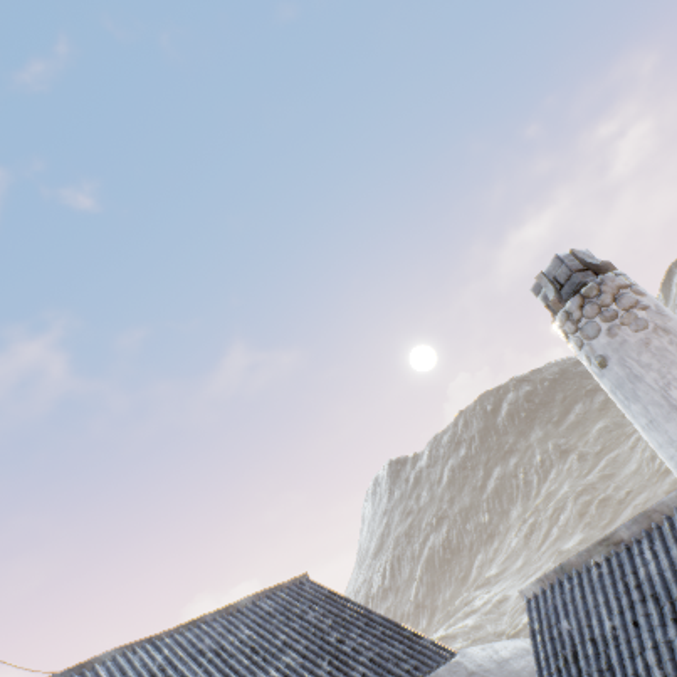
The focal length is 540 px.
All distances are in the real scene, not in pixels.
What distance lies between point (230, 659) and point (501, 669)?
97.8 ft

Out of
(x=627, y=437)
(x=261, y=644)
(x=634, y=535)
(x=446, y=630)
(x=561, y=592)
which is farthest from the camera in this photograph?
(x=627, y=437)

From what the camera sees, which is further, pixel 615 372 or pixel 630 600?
pixel 630 600

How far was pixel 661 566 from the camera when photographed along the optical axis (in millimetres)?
6647

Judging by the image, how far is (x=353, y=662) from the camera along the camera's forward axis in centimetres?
912

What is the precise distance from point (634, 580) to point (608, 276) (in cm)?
465

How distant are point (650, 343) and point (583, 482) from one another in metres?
72.9

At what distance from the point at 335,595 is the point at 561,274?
9601 millimetres

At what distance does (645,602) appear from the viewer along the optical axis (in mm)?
6622

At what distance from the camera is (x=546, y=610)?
316 inches

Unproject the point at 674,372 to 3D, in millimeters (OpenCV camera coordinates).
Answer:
(2498, 269, 4001)

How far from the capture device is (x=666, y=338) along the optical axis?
4136 mm

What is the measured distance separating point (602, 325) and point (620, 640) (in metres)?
4.84

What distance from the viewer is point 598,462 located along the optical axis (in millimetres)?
73347

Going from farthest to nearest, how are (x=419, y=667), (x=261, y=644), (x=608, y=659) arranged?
(x=261, y=644) > (x=419, y=667) > (x=608, y=659)

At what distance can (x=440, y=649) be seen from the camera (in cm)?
930

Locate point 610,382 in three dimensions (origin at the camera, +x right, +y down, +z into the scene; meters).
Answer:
(2.22, 0.38, 4.39)

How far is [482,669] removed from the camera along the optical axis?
3213 cm

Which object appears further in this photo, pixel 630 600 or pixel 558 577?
pixel 558 577

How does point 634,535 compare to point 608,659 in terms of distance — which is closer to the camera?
point 608,659

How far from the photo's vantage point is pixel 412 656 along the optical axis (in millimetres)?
9126

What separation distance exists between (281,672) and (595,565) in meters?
5.53

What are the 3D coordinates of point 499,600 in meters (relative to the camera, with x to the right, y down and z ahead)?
(17.61, 28.84, 57.08)
